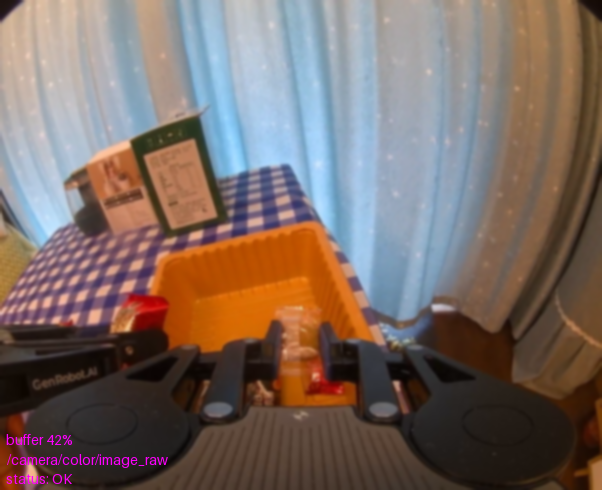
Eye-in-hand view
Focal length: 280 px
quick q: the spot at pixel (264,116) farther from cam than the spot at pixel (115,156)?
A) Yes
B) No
A) Yes
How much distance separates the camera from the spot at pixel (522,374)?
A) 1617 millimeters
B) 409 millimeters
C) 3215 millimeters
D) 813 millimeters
D) 813 millimeters
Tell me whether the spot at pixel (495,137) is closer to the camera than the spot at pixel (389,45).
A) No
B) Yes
A) No
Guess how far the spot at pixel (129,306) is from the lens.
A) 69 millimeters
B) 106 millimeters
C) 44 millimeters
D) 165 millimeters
D) 165 millimeters
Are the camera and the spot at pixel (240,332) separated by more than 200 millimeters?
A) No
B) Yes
B) Yes
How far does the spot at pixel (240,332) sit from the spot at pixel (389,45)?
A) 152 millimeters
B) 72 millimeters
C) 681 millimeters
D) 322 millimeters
C) 681 millimeters
